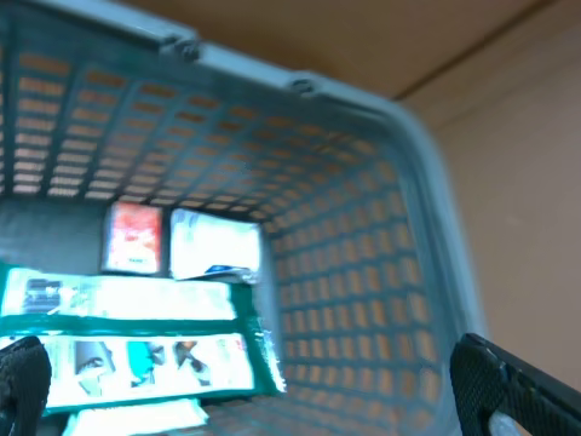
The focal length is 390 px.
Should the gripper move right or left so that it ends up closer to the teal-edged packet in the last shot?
left
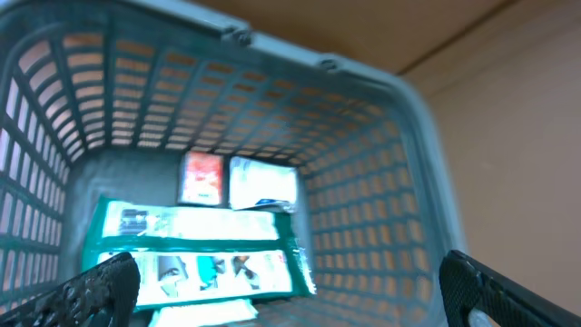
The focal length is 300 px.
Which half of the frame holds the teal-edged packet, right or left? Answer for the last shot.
left
